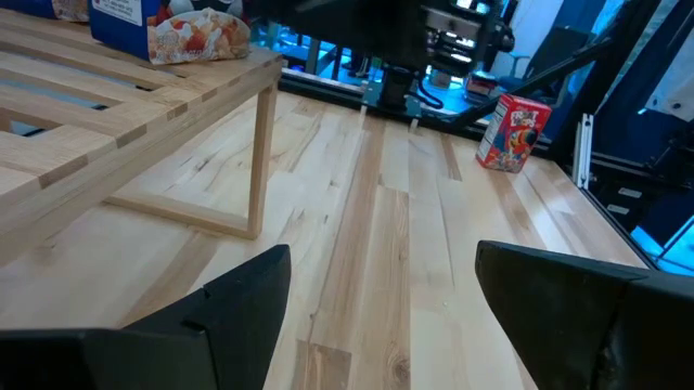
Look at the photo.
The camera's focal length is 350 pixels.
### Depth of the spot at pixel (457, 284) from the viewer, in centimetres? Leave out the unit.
35.1

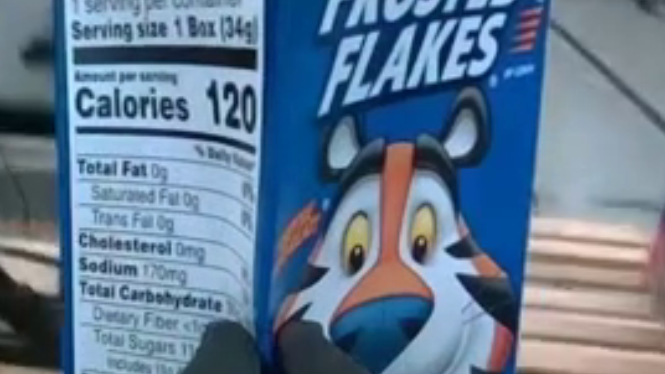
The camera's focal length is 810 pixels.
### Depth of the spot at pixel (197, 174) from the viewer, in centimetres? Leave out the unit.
10.3

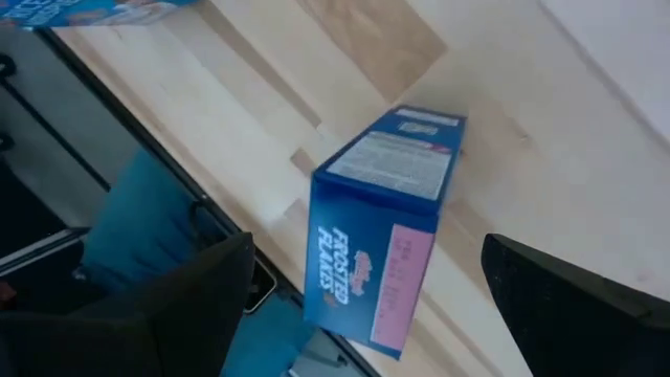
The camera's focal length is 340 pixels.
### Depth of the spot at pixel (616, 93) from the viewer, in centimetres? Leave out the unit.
16.5

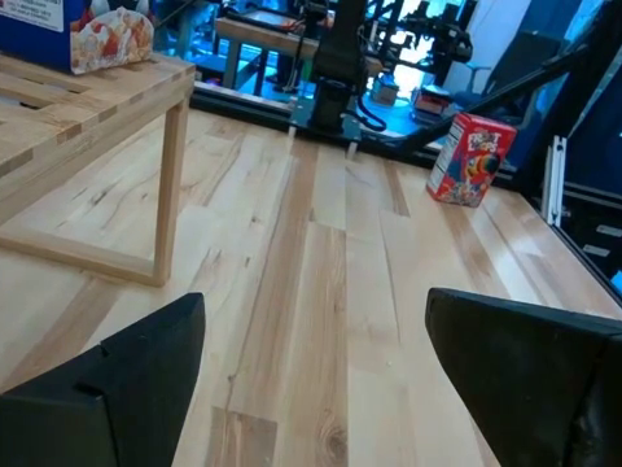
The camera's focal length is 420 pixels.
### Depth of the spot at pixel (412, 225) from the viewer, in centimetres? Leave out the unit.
56.4

